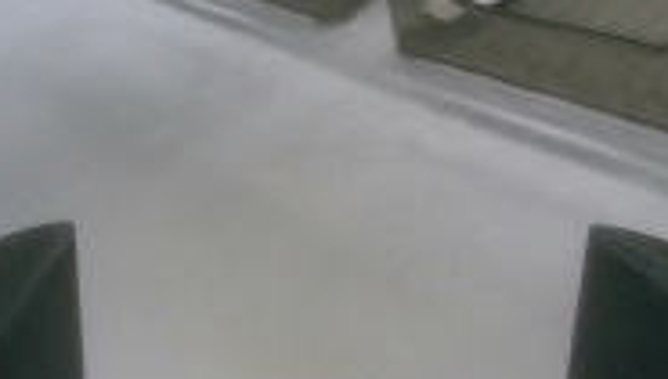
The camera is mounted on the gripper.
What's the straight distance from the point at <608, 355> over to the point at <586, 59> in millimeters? 182 mm
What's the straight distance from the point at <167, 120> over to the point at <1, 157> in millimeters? 76 mm
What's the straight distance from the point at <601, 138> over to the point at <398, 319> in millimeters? 95 mm
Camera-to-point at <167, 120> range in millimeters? 323 mm
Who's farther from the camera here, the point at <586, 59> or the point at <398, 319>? The point at <586, 59>
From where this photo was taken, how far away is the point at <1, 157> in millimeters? 328 mm
